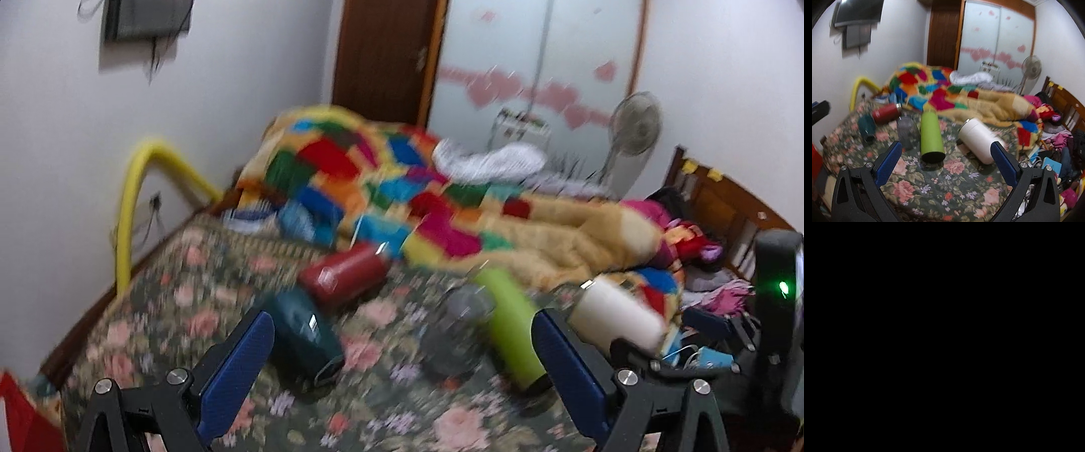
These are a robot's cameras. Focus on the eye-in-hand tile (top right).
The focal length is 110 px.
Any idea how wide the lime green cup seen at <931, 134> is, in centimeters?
6.1cm
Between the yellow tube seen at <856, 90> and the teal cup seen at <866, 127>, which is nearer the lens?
the teal cup
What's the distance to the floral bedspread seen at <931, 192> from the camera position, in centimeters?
20.6cm
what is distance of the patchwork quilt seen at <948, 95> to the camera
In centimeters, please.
75.6cm
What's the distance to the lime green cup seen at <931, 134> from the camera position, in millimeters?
285mm
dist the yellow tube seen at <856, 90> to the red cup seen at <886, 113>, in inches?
42.0in
